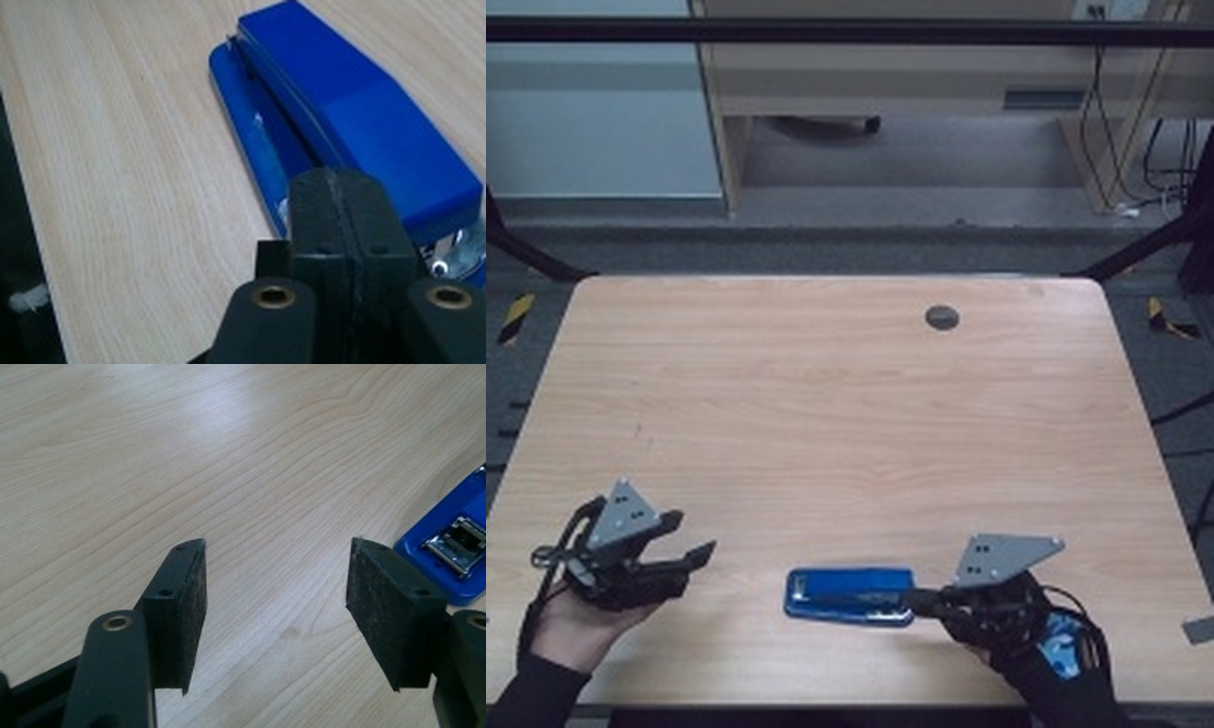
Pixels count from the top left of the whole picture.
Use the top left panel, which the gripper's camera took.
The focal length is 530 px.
Input: Give me the range from the camera to the stapler at (356, 115).
Output: 12.8 cm.
Input: Going by depth from the camera, is pixel (278, 90) the nearer one relative to pixel (127, 209)?
Output: Yes.
Input: In terms of distance from the camera, does pixel (276, 338) exceed pixel (426, 52)?
Output: No.
Input: So how far is pixel (122, 166) from the stapler at (356, 115)?
Output: 10.6 cm.
Input: How far off is pixel (122, 166) from whoever took this picture?
Output: 20.5 cm.
Input: How far is pixel (5, 139) from me, looking through this camera?
Output: 34.0 cm.
Input: Is the separation between pixel (256, 161) and the camera under 25 cm?
Output: Yes.
